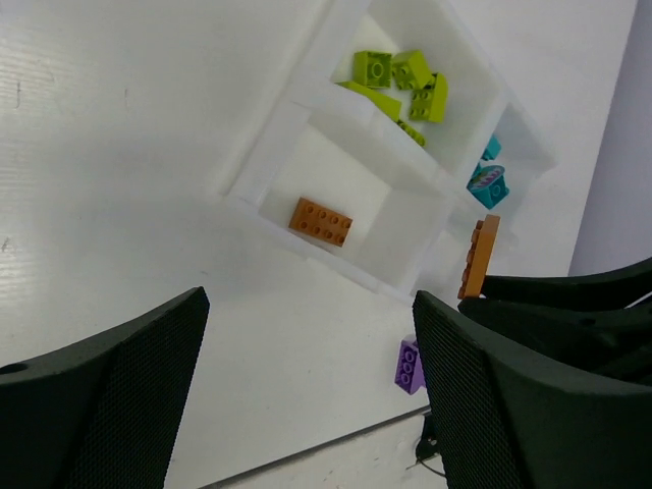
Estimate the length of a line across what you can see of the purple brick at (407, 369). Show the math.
Actual size ≈ 6.9 cm
Edges: (401, 340), (412, 393)
Size in the image = √((412 − 401)² + (393 − 340)²) = 54 px
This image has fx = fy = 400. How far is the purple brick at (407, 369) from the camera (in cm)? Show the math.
Distance from the camera = focal length × actual size / size in the image = 400 × 6.9 / 54 = 51.1 cm
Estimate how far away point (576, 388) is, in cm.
6.0
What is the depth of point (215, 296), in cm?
36.9
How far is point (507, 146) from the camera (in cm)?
48.2
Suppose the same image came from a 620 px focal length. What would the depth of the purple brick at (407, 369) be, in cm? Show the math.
Distance from the camera = focal length × actual size / size in the image = 620 × 6.9 / 54 = 79.2 cm
